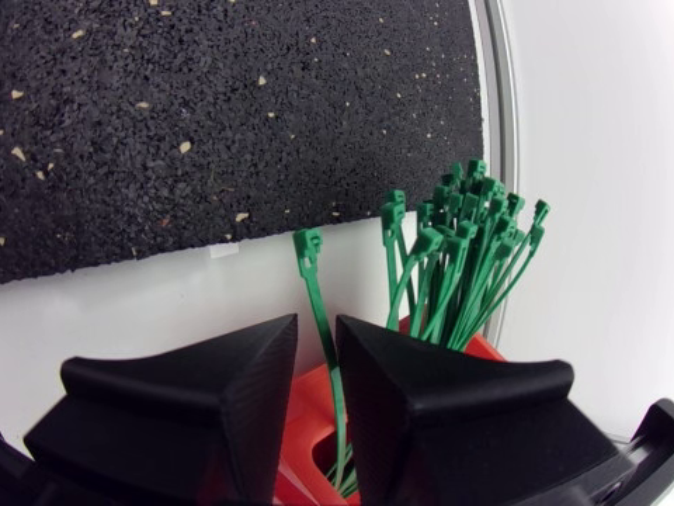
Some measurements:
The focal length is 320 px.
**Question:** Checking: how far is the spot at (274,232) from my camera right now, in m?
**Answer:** ~0.144m

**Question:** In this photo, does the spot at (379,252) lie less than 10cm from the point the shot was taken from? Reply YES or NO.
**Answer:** NO

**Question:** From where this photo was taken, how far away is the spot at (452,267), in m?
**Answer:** ~0.112m

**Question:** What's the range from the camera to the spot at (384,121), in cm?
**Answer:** ~18.9cm

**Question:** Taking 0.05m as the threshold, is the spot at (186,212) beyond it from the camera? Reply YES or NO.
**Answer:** YES

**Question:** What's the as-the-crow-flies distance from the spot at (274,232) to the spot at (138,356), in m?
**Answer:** ~0.084m

